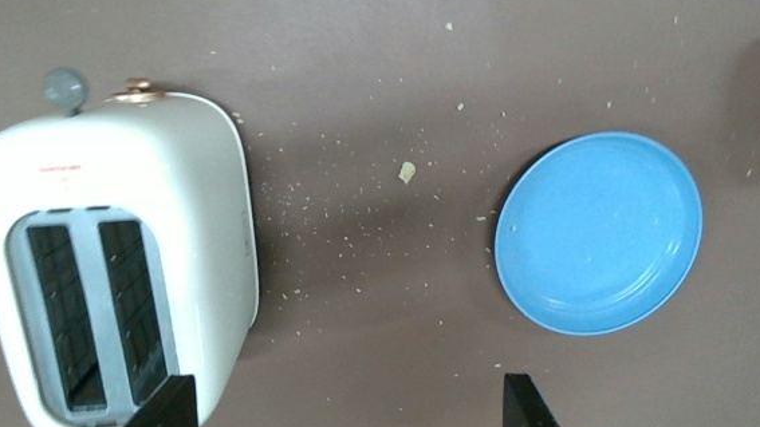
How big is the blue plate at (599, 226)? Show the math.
True span ≈ 19.5 cm
Edge pixels: (496, 233), (700, 233)
Span in pixels = 700 - 496 = 204 px
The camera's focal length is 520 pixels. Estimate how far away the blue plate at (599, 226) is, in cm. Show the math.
Distance = focal length × true span / span in pixels = 520 × 19.5 / 204 = 49.7 cm
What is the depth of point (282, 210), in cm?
47.2
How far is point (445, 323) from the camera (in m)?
0.51
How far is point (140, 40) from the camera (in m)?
0.43
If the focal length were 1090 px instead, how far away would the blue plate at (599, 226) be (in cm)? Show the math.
Distance = focal length × true span / span in pixels = 1090 × 19.5 / 204 = 104.2 cm
